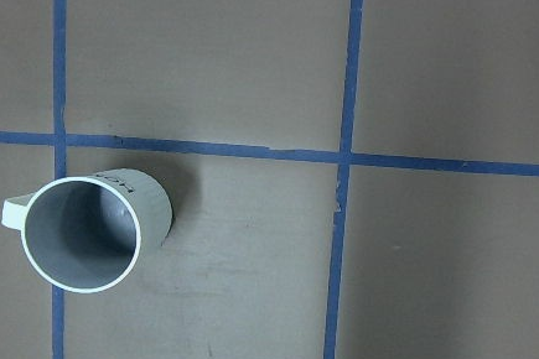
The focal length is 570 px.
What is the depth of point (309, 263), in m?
0.50
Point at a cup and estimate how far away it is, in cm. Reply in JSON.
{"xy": [87, 228], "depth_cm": 48.2}
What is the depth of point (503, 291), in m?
0.50
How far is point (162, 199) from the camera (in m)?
0.47
